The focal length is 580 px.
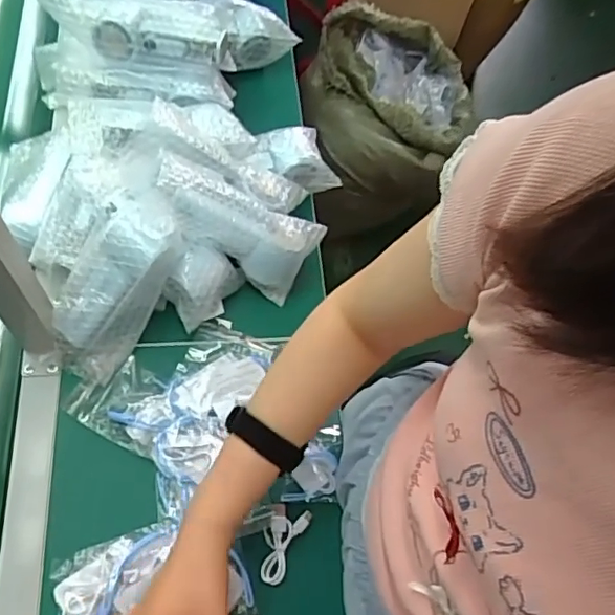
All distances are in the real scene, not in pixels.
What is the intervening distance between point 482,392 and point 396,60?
1.286 metres

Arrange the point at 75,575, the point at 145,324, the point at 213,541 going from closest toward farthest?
the point at 213,541 < the point at 75,575 < the point at 145,324

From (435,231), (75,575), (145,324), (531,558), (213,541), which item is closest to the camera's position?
(531,558)

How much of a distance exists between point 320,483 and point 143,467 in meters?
0.176

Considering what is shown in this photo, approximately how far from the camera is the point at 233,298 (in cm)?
66.5

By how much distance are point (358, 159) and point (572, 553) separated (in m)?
1.137

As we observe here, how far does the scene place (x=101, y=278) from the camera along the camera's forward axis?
0.568m

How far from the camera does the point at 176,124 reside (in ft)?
1.957

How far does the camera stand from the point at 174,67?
26.68 inches

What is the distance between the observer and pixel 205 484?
436mm

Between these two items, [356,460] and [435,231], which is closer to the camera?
[435,231]

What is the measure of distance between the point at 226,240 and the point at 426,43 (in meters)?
1.044

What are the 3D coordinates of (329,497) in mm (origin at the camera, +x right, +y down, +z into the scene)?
(20, 185, 567)

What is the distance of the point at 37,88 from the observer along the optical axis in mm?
798

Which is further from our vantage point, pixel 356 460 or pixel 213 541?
pixel 356 460

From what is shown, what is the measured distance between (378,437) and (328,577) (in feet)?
0.492

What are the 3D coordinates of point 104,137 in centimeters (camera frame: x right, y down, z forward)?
(-22.9, -18.9, 64.3)

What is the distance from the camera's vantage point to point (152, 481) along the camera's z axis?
0.556 metres

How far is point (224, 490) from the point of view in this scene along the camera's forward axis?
428 mm

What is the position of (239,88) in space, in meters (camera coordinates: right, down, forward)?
(-0.102, -0.317, 0.862)

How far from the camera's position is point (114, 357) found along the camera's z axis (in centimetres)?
61.1

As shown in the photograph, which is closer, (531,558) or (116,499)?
(531,558)
